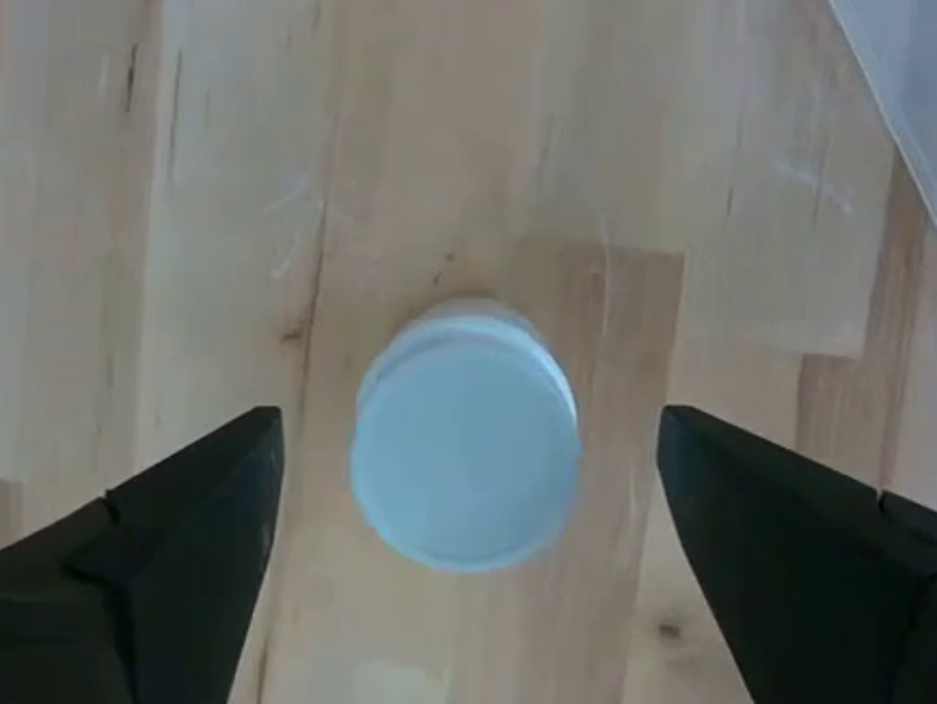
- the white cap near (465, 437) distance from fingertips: 5 mm.
